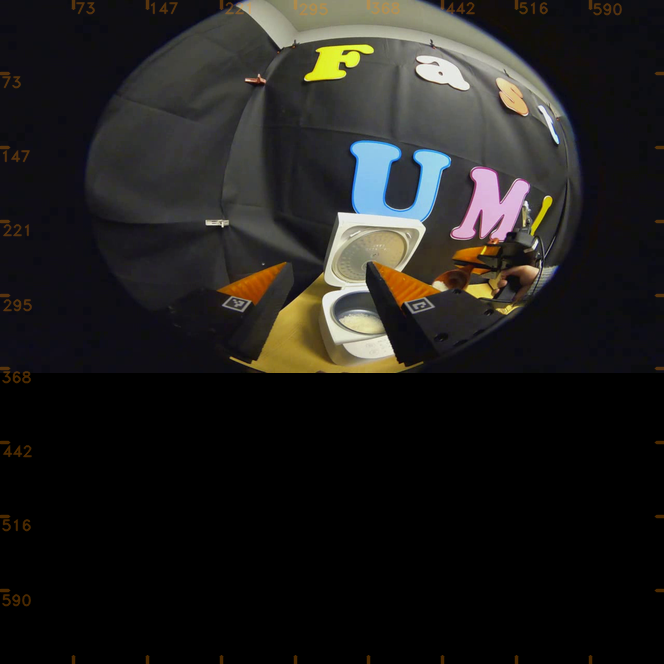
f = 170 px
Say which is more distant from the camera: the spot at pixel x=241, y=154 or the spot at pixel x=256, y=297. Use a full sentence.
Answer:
Comparing the spot at pixel x=241, y=154 with the spot at pixel x=256, y=297, the object at greater depth is the spot at pixel x=241, y=154.
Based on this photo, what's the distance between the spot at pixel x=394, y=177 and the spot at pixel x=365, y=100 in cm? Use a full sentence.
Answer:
The spot at pixel x=394, y=177 and the spot at pixel x=365, y=100 are 33.2 centimeters apart.
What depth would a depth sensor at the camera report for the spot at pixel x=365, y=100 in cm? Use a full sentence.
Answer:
The camera sees the spot at pixel x=365, y=100 at a depth of 51.2 centimeters.
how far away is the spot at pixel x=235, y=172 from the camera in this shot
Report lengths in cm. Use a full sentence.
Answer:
In this image, the depth of the spot at pixel x=235, y=172 is roughly 57.7 centimeters.
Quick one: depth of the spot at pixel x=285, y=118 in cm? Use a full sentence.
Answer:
The spot at pixel x=285, y=118 has a depth from the camera of 61.1 centimeters.
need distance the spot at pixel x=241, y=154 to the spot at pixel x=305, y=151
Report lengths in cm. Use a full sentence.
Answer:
distance from the spot at pixel x=241, y=154 to the spot at pixel x=305, y=151 is roughly 26.8 centimeters
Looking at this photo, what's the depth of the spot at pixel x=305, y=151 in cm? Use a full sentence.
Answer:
The z-distance from the camera to the spot at pixel x=305, y=151 is 60.4 centimeters.
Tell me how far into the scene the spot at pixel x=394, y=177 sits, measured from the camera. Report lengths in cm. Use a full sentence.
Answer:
In camera coordinates, the spot at pixel x=394, y=177 has a depth of 51.7 centimeters.
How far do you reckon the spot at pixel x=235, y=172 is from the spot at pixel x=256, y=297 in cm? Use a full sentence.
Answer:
The direct distance between the spot at pixel x=235, y=172 and the spot at pixel x=256, y=297 works out to 62.1 centimeters.
